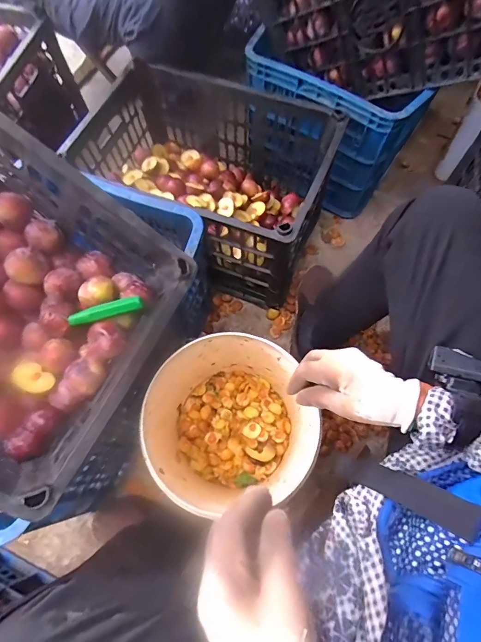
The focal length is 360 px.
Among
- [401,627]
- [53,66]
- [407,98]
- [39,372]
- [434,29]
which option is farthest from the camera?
[53,66]

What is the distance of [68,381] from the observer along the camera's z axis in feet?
1.56

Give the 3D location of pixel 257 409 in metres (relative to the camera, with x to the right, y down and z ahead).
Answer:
(0.034, 0.175, 0.703)

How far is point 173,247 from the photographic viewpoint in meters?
0.47

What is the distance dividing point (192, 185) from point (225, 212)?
10.1 cm

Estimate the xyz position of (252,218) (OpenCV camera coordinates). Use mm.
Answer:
(28, -237, 822)

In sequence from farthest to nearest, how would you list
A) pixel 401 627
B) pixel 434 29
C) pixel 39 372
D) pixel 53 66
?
pixel 53 66 > pixel 434 29 > pixel 39 372 > pixel 401 627

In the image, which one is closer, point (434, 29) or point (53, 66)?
point (434, 29)

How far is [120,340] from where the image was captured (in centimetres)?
50.4

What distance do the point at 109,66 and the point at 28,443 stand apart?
3.499 feet

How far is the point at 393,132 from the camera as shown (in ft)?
2.38

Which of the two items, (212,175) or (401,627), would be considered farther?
(212,175)

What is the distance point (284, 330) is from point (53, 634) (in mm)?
651

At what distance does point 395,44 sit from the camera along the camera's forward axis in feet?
2.26

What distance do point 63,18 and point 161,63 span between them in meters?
0.29

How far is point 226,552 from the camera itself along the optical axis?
246 mm

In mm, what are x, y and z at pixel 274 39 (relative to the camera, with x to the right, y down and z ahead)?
(74, -608, 769)

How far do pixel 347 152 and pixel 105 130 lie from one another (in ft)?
1.74

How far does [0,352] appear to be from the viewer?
1.767 ft

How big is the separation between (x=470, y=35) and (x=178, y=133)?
62.4 centimetres

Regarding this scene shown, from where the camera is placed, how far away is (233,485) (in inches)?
26.09

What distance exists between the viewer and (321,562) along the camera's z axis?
14.00 inches
